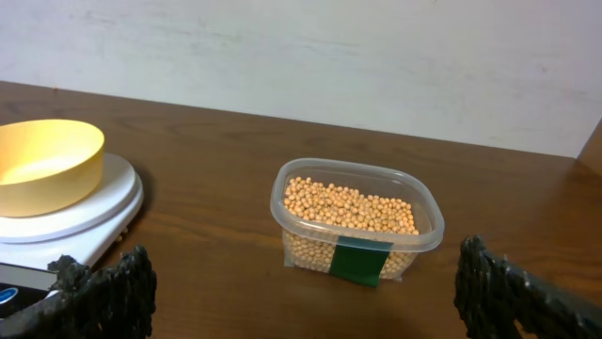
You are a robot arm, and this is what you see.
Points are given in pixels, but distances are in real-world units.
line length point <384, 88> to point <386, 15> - 5in
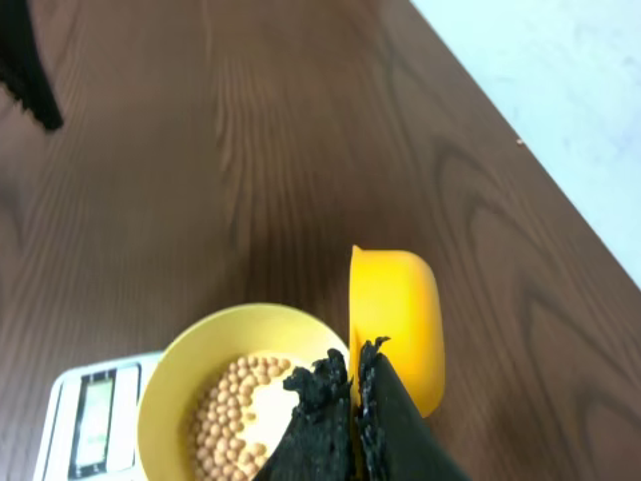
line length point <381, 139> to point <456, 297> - 9in
